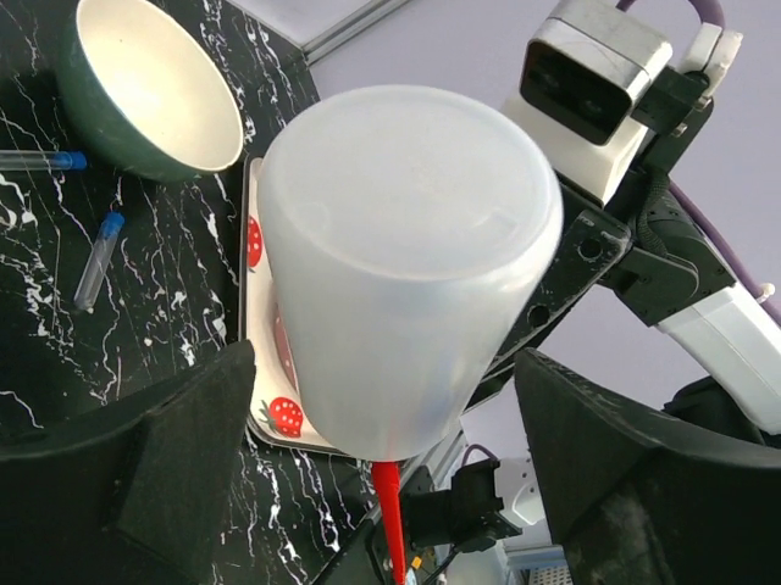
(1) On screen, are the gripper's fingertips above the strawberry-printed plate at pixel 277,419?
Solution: Yes.
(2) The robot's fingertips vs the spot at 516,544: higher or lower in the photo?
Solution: The robot's fingertips are higher in the photo.
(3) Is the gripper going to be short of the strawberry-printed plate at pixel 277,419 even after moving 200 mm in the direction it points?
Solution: No.
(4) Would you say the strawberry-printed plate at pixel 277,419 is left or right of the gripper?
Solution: Should be left.
